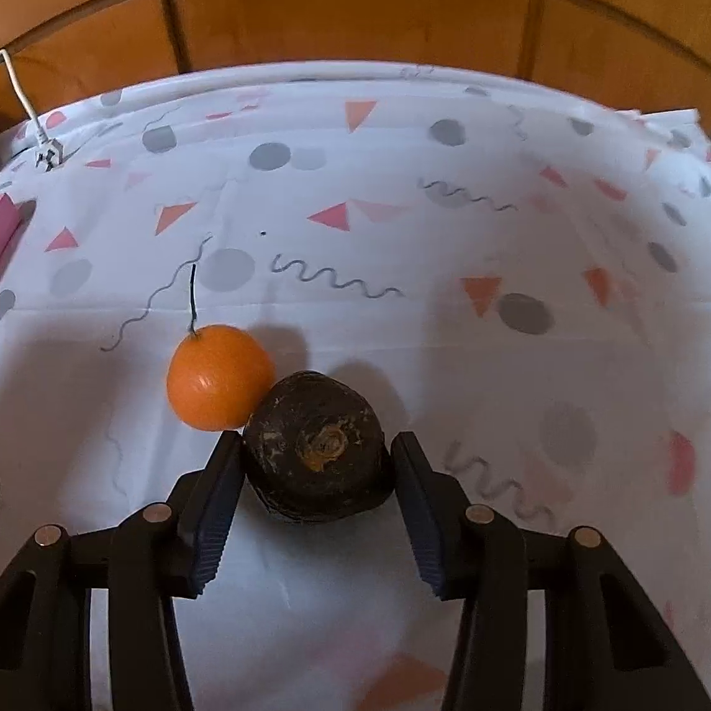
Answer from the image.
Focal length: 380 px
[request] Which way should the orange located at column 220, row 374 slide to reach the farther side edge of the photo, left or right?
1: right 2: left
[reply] 1
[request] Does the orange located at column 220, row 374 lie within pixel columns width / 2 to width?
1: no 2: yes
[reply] 1
